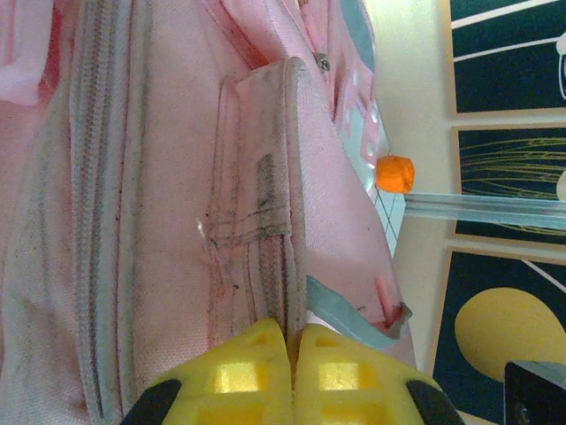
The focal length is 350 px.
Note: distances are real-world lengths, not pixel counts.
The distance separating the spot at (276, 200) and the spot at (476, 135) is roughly 62.7 cm.
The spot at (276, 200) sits 11.1 cm from the camera.
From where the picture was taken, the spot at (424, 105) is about 59.1 cm away.
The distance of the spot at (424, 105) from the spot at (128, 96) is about 58.2 cm.
